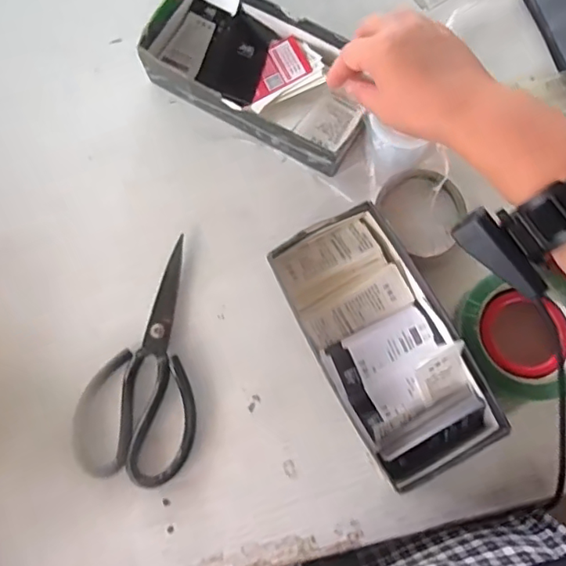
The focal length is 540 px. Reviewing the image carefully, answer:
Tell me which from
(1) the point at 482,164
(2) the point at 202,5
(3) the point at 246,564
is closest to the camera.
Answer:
(1) the point at 482,164

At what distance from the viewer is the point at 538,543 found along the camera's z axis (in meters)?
0.43

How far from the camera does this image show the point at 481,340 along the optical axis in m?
0.46

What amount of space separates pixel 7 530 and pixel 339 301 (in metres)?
0.34

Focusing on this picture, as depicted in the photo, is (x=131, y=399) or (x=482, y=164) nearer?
(x=482, y=164)

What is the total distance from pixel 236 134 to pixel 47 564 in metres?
0.41

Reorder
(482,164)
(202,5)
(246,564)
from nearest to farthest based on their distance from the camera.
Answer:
(482,164)
(246,564)
(202,5)

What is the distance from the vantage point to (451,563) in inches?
16.96

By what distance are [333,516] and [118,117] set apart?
43.7 cm

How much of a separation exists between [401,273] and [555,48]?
11.58 inches

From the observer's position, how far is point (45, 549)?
0.47m

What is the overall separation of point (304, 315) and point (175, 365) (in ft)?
0.40

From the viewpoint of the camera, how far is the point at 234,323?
0.50 m

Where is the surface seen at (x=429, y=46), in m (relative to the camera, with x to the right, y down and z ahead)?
(0.101, -0.164, 0.364)

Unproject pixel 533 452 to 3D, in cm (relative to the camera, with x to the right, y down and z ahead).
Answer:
(21.4, 14.3, 48.7)

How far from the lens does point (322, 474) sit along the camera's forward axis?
481 millimetres

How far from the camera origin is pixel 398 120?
1.283 ft

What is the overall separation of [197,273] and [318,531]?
24.1 centimetres

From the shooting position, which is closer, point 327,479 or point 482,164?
point 482,164

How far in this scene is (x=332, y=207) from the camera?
20.12 inches

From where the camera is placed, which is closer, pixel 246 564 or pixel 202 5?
pixel 246 564

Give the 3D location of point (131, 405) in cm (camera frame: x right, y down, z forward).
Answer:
(-13.2, 10.5, 48.0)

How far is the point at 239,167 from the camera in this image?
1.676 feet
